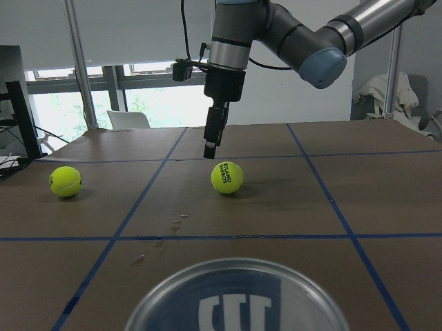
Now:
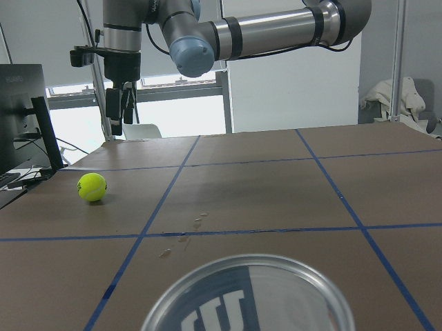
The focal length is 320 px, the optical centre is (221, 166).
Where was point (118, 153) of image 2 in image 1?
[100, 143]
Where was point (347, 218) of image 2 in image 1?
[337, 225]
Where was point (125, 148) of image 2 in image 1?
[107, 138]
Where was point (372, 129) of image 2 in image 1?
[366, 126]
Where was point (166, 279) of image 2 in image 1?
[136, 291]
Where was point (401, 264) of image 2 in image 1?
[393, 280]
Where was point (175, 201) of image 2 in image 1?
[154, 199]
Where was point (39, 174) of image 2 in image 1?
[16, 163]
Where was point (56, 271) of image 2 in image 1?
[16, 278]
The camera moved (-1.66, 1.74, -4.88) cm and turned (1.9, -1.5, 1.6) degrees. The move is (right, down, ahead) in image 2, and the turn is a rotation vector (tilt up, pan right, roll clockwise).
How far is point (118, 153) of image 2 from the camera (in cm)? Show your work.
Match in image 1: (100, 143)
Lens distortion: small
Corrected for the turn = (100, 143) rotated by (-1.9, 1.5, -1.6) degrees = (109, 157)
Disparity in x = 109 - 118 = -9 px, too small to triangulate
Estimated depth ≈ 117.1 cm
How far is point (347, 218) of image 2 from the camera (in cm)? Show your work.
Match in image 1: (337, 225)
Lens distortion: small
Corrected for the turn = (337, 225) rotated by (-1.9, 1.5, -1.6) degrees = (349, 233)
Disparity in y = 233 - 218 = 15 px
Pixels from centre = 233 - 166 = 67 px
Depth = (focal length × move down - pixels from centre × move ahead) / disparity = (320 × 1.74 - 67 × (-4.88)) / 15 = (556.8 - (-326.96)) / 15 = 883.76 / 15 = 58.9 cm
